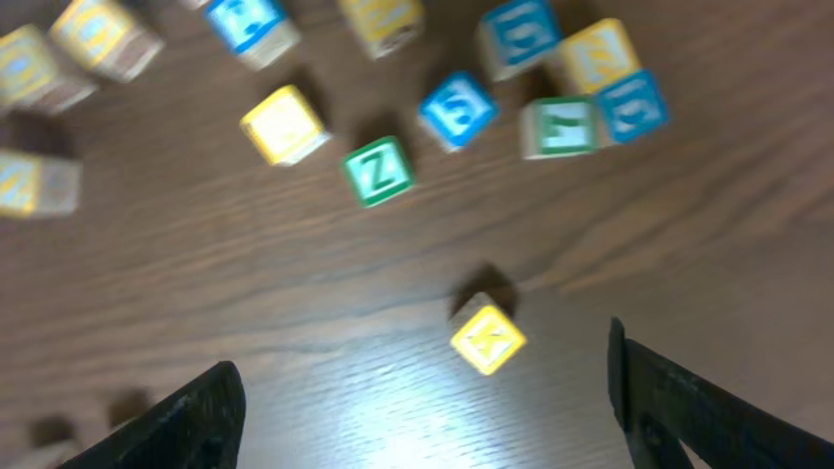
I'm wondering whether the blue block at <632, 103> is less wide than 2 centimetres.
No.

how wide would u say the yellow block at <488, 340> is
[centimetres] Tell me briefly.
Probably around 3.2 centimetres.

I want to know how far the blue block at <632, 103> is from the camera. [centimetres] Tell me briefly.
Approximately 22.3 centimetres.

